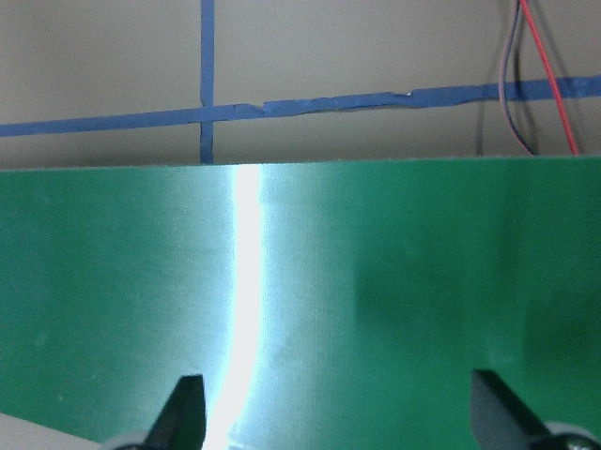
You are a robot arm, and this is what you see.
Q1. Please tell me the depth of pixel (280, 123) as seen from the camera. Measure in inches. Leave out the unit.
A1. 10.4

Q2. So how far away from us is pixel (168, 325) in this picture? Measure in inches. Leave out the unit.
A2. 8.6

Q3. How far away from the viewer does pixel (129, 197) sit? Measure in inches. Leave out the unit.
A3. 8.8

